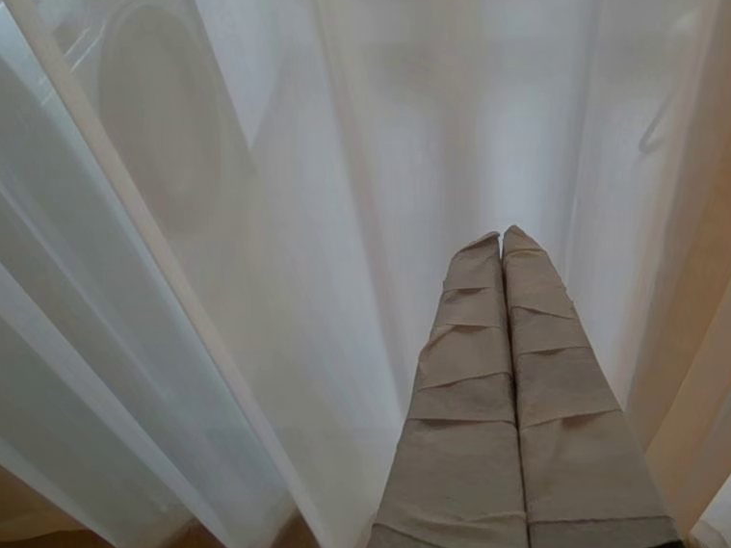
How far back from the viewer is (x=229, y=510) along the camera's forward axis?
112.1 cm

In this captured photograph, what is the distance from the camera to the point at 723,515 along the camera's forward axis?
92.9 centimetres

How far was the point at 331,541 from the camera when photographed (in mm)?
1105

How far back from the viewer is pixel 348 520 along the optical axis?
107.1 cm

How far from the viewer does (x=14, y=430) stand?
3.148 ft
